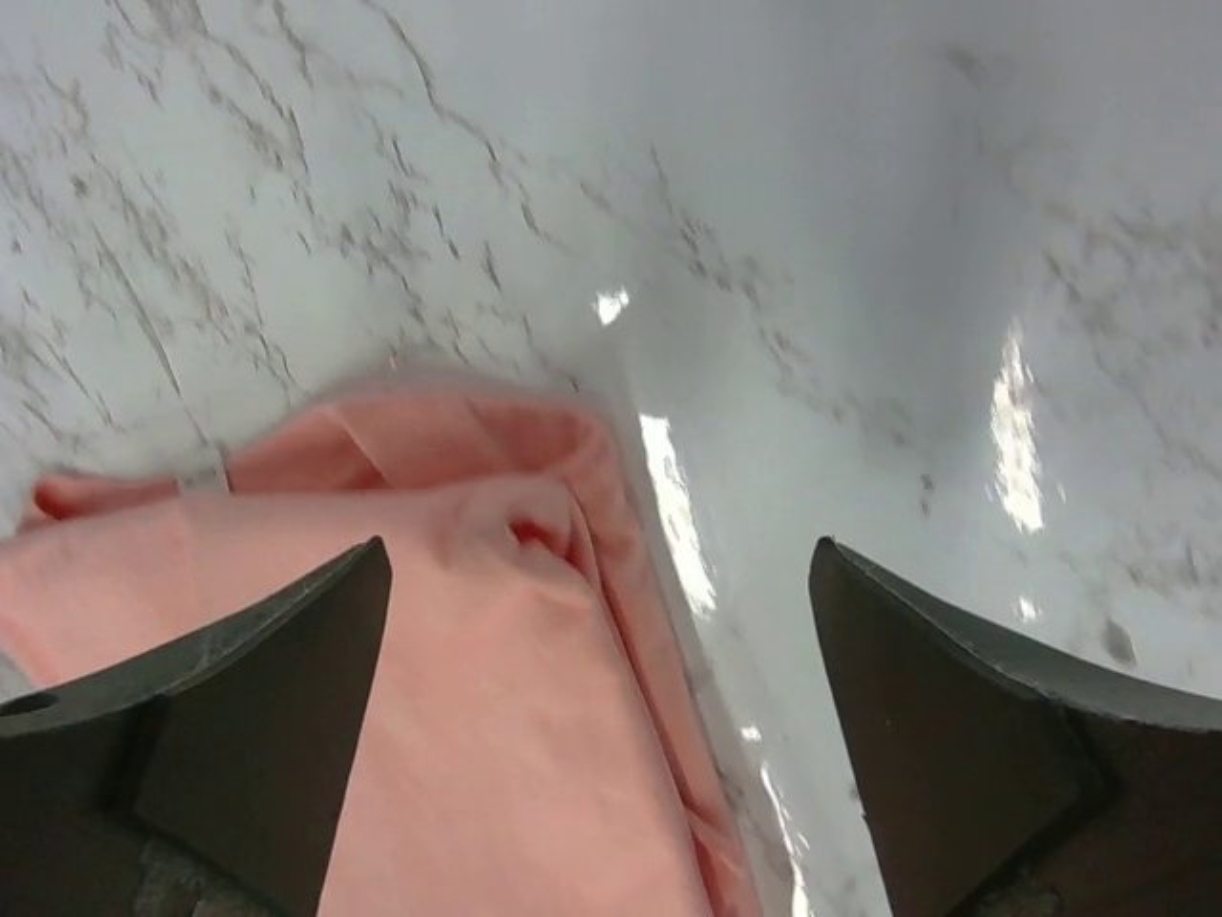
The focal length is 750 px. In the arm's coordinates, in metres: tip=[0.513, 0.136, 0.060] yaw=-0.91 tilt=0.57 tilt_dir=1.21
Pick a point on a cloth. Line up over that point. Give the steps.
Cloth: at (537, 778)
Spot straight below the gripper: (655, 480)
Error right in the picture: about -0.025 m
Error up in the picture: about -0.083 m
Picture right, in the arm's axes = (cos(yaw), sin(yaw)) = (cos(-0.91), sin(-0.91)) = (0.614, -0.790)
Picture up, in the arm's axes = (-sin(yaw), cos(yaw)) = (0.790, 0.614)
Move = error right * picture right + error up * picture up = -0.025 * (0.614, -0.790) + (-0.083) * (0.790, 0.614) = (-0.081, -0.031) m
Target = tip + move = (0.513, 0.136) + (-0.081, -0.031) = (0.432, 0.105) m
Length of the move = sqrt((-0.081)^2 + (-0.031)^2) = 0.087 m
Lined up already (within 0.02 m)? 0.087 >= 0.02, so no
